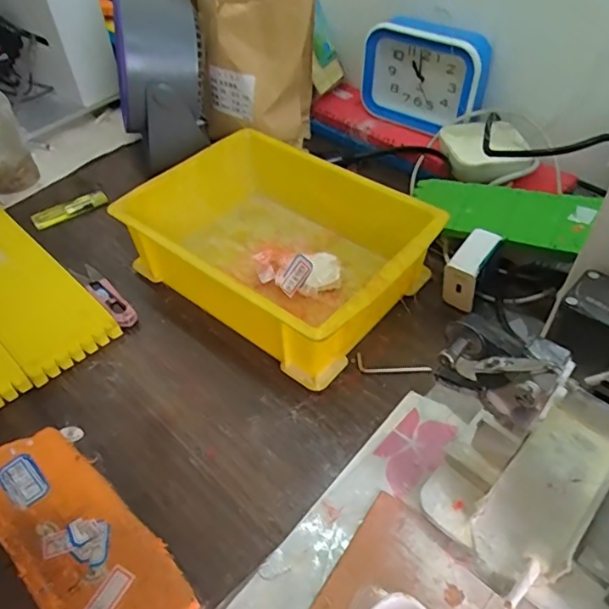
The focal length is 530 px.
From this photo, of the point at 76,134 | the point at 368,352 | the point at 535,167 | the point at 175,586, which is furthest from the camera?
the point at 76,134

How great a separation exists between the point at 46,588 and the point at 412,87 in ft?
1.96

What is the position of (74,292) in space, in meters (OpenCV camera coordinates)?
(-0.363, -0.019, 0.836)

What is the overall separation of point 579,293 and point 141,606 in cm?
32.2

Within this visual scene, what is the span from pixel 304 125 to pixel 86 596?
54.1cm

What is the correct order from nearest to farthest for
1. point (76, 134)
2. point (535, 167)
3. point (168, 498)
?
point (168, 498), point (535, 167), point (76, 134)

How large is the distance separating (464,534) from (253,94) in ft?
1.62

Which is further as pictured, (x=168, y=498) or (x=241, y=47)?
(x=241, y=47)

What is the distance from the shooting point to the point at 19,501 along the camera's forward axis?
0.35 metres

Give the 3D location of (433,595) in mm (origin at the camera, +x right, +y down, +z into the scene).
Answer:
(76, 172, 313)

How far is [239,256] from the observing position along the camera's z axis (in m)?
0.52

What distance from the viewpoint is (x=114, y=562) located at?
0.32m

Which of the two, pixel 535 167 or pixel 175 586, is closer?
pixel 175 586

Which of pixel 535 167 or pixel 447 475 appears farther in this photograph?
pixel 535 167

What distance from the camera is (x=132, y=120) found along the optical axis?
59.1cm

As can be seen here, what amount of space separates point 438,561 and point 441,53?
50.5 centimetres

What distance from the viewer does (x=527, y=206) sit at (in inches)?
18.54

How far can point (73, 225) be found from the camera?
0.59 meters

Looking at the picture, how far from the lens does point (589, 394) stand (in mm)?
350

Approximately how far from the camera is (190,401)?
423 mm

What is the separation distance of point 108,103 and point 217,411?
551mm

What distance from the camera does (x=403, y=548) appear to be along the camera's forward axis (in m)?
0.33

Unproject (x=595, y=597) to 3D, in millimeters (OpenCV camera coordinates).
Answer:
(162, 163, 295)
